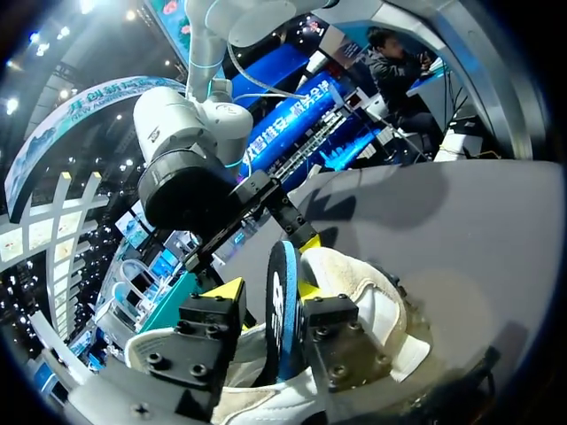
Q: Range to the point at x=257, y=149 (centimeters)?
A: I'd say 208.4 cm.
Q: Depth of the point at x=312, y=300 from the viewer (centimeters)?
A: The depth is 8.1 cm.
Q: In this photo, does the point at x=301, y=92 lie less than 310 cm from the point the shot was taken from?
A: Yes
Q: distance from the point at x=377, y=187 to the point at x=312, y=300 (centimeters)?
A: It comes to 32.2 cm.
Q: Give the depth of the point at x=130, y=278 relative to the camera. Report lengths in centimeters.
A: 399.0 cm or so.
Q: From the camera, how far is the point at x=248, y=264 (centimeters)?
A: 62.3 cm.
